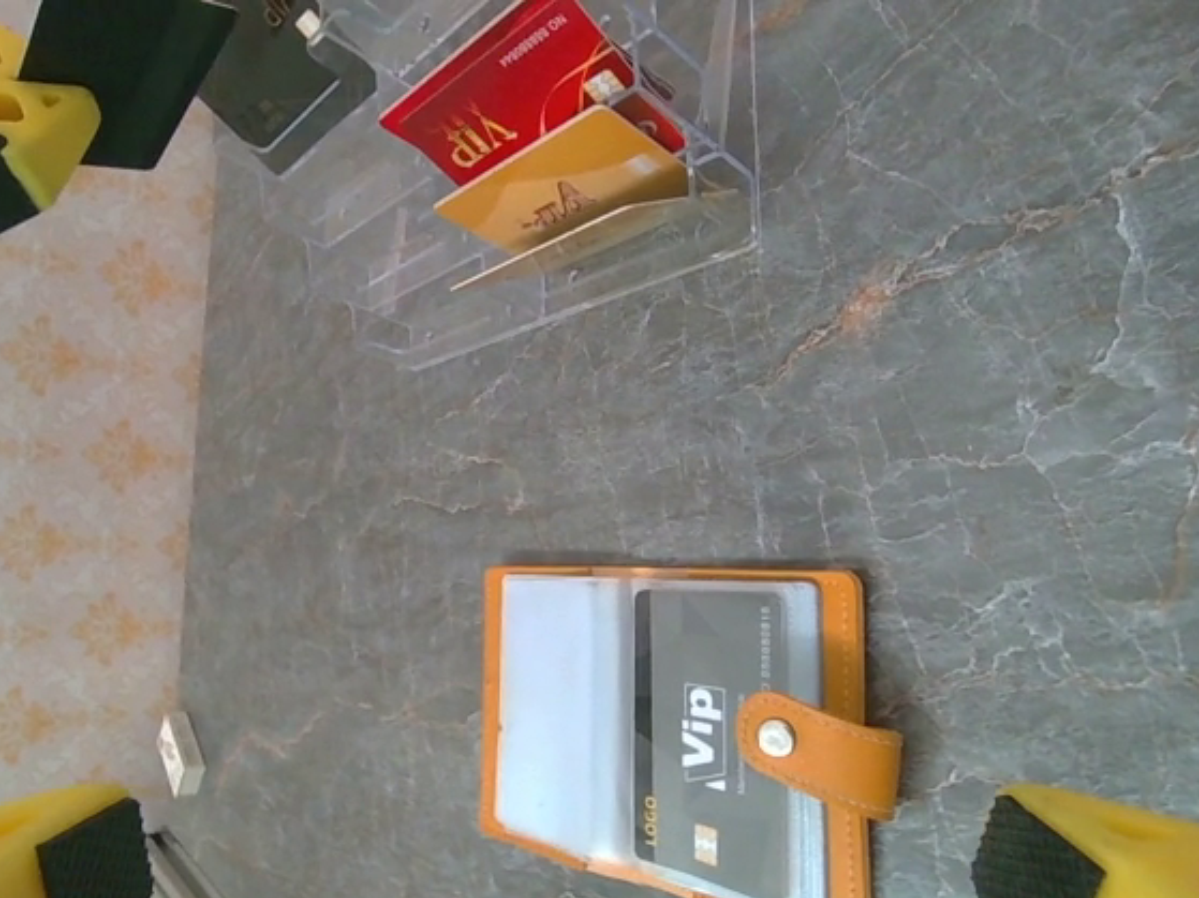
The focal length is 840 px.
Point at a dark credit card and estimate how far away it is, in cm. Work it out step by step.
Position in the image: (708, 644)
Edges: (712, 590), (712, 881)
Apparent size = 881 − 590 = 291 px
Real size ≈ 8.6 cm
Distance = focal length × real size ÷ apparent size = 840 × 8.6 ÷ 291 = 24.8 cm
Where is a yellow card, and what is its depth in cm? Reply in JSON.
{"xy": [595, 166], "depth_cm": 25.6}
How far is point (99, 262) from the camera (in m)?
0.63
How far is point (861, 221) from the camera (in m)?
0.23
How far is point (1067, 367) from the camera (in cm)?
19.0
